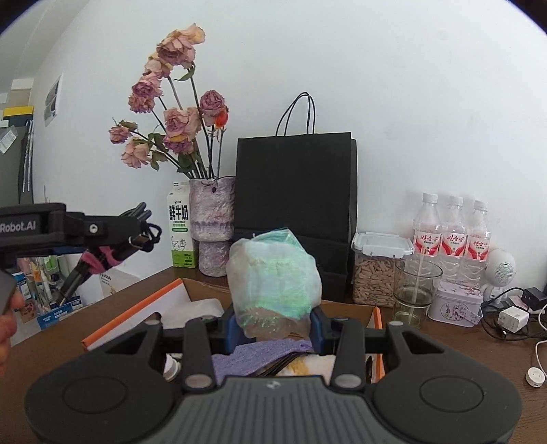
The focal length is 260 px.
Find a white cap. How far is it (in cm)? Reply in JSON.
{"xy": [428, 198], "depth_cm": 44.0}
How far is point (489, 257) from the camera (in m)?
0.409
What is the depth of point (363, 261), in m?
0.460
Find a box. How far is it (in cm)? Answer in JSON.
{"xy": [183, 245], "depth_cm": 66.5}
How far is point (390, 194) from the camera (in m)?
0.510
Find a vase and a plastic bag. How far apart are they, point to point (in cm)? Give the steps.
Vase: at (211, 198), depth: about 55.9 cm
Plastic bag: at (274, 281), depth: about 11.8 cm
Offset across the image: about 19.0 cm
Depth offset = 55.9 - 11.8 = 44.1 cm
Straight-line distance = sqrt(offset across the image^2 + depth offset^2) = sqrt(19.0^2 + 44.1^2) = 48.0 cm
